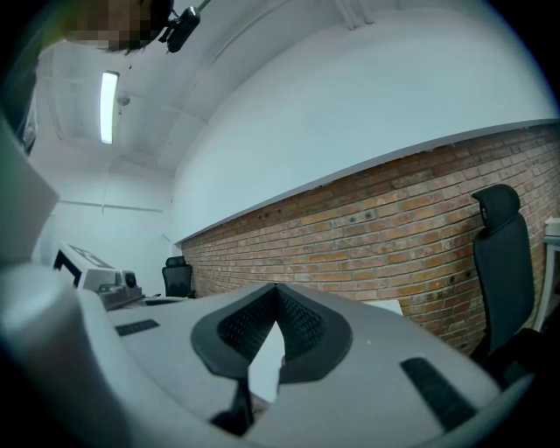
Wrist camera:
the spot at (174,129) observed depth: 1553 millimetres
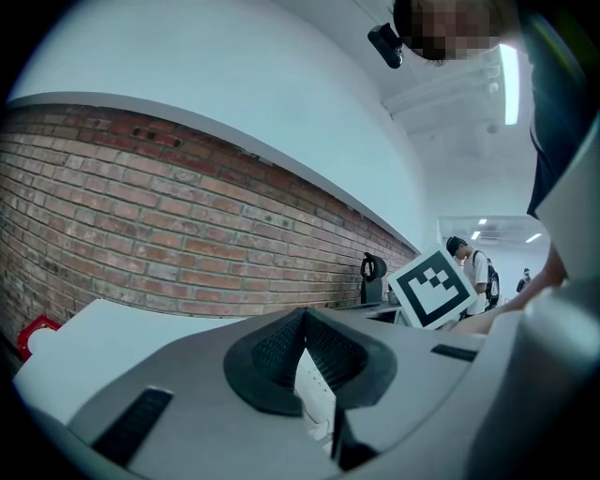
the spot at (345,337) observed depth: 66 millimetres
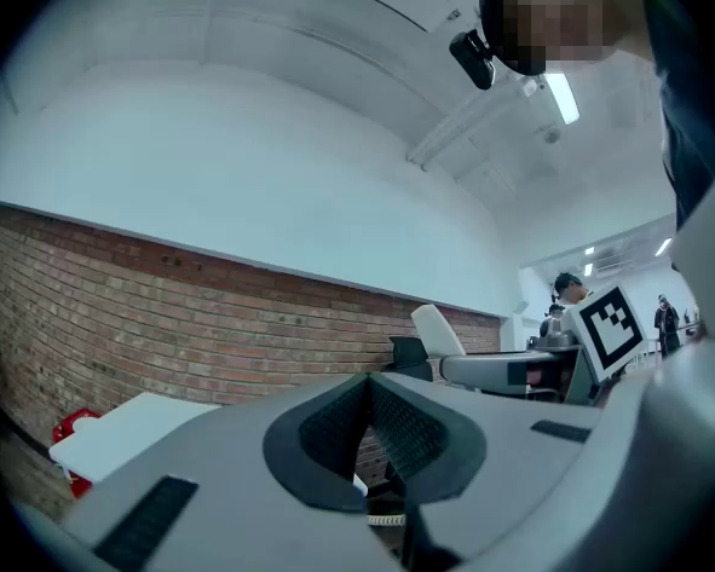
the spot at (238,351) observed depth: 738 millimetres
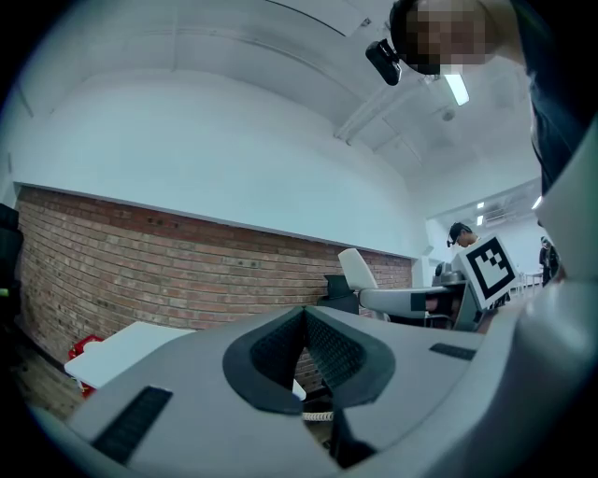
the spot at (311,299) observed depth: 1037 millimetres
